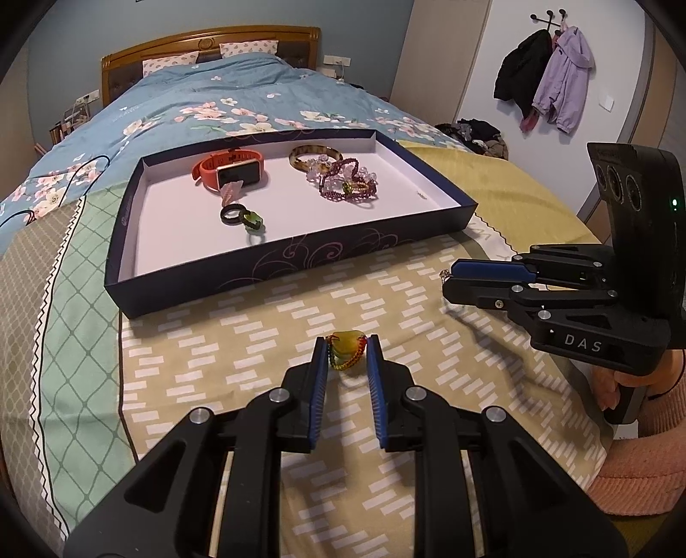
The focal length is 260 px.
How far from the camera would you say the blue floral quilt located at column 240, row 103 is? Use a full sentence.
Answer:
By my estimate, the blue floral quilt located at column 240, row 103 is 0.687m from the camera.
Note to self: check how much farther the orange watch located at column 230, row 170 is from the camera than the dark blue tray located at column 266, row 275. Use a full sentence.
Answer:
The camera's distance to the orange watch located at column 230, row 170 is greater than its distance to the dark blue tray located at column 266, row 275 by 0.046m.
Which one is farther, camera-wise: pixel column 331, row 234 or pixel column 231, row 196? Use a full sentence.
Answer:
Of pixel column 331, row 234 and pixel column 231, row 196, the more remote from the camera is pixel column 231, row 196.
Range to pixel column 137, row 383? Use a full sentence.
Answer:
Pixel column 137, row 383 appears at a camera distance of 0.099m.
